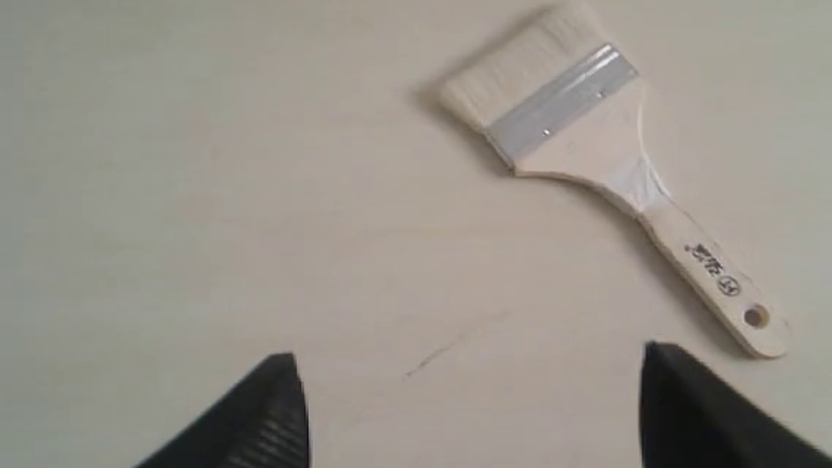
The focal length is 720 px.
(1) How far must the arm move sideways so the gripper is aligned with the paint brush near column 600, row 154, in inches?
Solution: right by 3.0in
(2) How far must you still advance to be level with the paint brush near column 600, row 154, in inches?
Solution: about 11.7in
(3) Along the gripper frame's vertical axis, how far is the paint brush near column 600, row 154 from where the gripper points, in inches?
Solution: down by 1.7in
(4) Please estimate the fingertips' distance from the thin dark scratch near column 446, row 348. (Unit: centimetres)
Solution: about 27.2cm
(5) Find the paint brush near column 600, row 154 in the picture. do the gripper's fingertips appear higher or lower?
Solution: lower
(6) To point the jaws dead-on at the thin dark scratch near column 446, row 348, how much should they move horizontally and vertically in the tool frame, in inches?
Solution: left by 0.5in and down by 5.3in
